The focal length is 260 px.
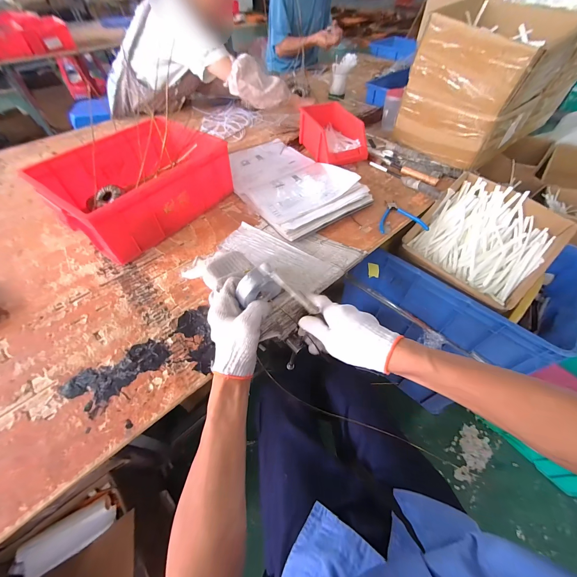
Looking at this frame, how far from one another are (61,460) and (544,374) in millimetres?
1899

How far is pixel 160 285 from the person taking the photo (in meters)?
0.598

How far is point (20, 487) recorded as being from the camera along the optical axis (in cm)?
37.7

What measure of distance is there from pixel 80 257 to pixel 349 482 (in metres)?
0.768

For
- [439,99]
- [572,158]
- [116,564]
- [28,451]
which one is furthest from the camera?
[572,158]

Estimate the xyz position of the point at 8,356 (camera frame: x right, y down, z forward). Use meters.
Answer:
(-0.522, 0.126, 0.494)

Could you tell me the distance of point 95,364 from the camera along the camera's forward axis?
0.484 metres

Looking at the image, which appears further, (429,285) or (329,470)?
(429,285)

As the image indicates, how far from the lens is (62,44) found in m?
1.836

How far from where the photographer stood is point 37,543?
0.668 metres

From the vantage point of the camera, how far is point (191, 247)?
2.196ft

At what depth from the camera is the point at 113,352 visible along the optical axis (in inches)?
19.67

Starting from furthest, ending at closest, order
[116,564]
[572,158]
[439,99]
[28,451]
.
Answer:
[572,158], [439,99], [116,564], [28,451]

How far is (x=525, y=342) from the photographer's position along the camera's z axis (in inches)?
25.02

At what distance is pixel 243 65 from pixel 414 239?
0.782 m

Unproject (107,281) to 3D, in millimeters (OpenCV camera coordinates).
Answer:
(-413, -15, 604)

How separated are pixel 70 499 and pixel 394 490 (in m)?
0.818

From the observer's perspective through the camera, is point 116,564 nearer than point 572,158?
Yes

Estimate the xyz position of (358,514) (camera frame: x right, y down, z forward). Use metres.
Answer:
(0.118, 0.383, 0.449)

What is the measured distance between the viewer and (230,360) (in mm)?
354

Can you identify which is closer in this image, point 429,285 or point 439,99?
point 429,285

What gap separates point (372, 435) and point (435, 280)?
43.1 centimetres

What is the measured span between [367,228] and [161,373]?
0.592 metres
